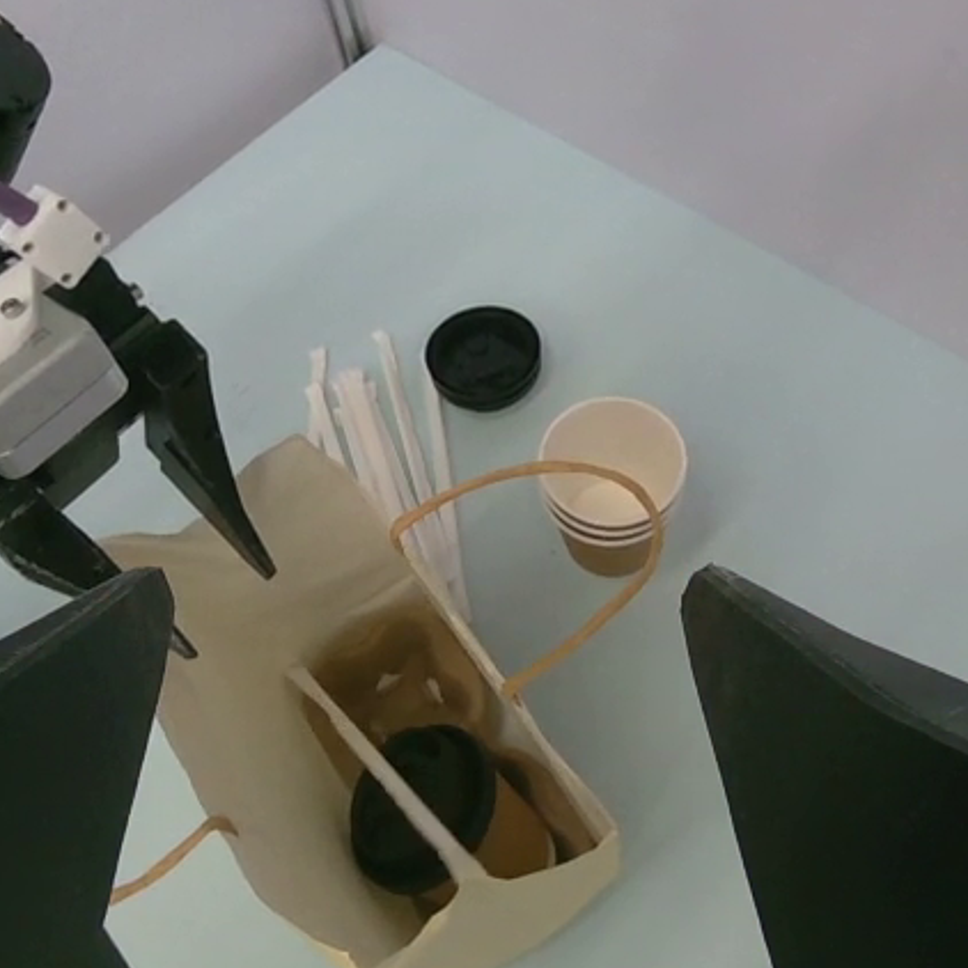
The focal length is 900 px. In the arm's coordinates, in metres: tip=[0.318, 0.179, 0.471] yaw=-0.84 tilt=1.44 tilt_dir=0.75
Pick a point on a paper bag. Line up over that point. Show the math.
Paper bag: at (242, 705)
Where the gripper would land: (557, 905)
Error right in the image ~ -0.150 m
Error up in the image ~ 0.080 m
Image right, in the arm's axes = (cos(yaw), sin(yaw)) = (cos(-0.84), sin(-0.84)) = (0.667, -0.745)
Image up, in the arm's axes = (-sin(yaw), cos(yaw)) = (0.745, 0.667)
Move = error right * image right + error up * image up = -0.150 * (0.667, -0.745) + 0.080 * (0.745, 0.667) = (-0.040, 0.165) m
Goal = tip + move = (0.318, 0.179) + (-0.040, 0.165) = (0.278, 0.344) m
Length of the move = sqrt((-0.040)**2 + 0.165**2) = 0.170 m
Already lined up (within 0.02 m)? 0.170 >= 0.02, so no
